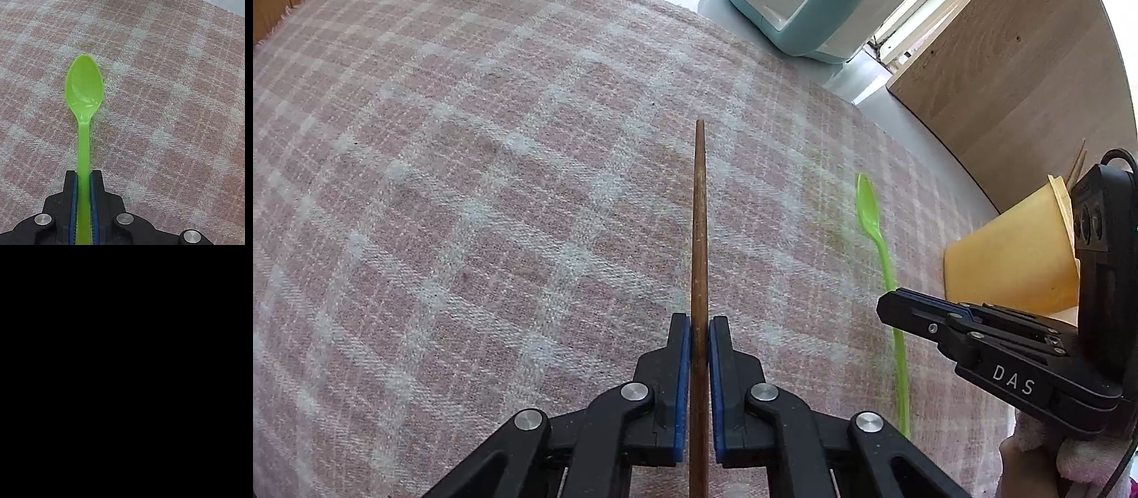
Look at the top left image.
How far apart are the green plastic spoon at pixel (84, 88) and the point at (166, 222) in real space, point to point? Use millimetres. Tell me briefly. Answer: I'd say 101 millimeters.
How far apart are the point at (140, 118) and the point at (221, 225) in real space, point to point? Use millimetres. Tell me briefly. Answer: I'd say 95 millimeters.
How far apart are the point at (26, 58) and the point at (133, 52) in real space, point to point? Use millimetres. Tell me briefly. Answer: I'd say 91 millimeters.
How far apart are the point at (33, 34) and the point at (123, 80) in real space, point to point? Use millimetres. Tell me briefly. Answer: I'd say 97 millimeters.
